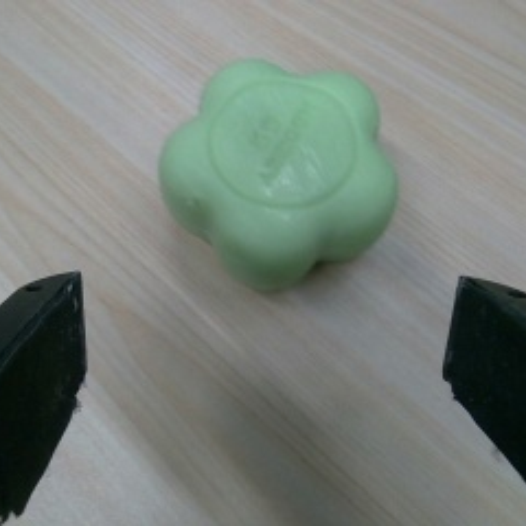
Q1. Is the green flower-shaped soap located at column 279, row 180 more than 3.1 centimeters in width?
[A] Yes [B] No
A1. [A]

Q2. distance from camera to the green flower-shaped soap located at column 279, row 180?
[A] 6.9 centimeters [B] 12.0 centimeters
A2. [B]

